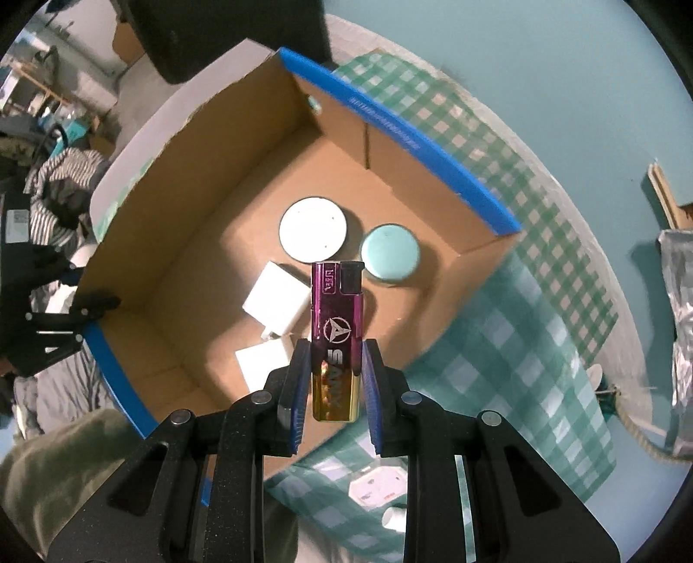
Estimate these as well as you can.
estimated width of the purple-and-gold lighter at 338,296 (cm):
2.1
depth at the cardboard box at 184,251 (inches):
10.7
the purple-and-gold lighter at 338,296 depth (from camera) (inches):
4.5
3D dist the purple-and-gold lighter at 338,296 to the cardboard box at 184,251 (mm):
238
